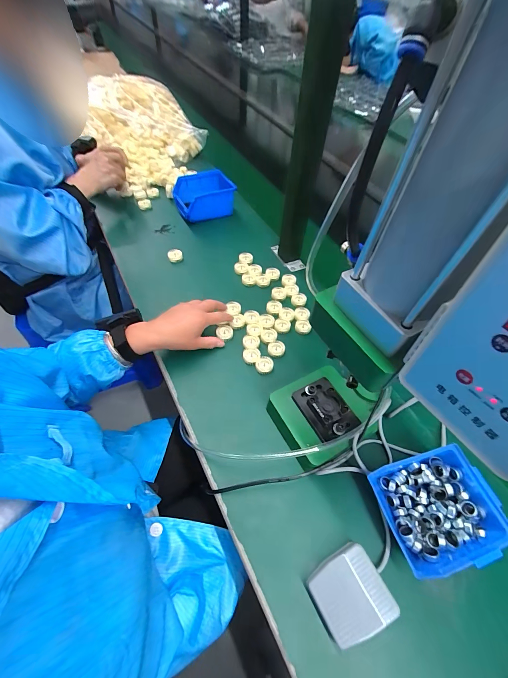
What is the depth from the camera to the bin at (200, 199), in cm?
73.1
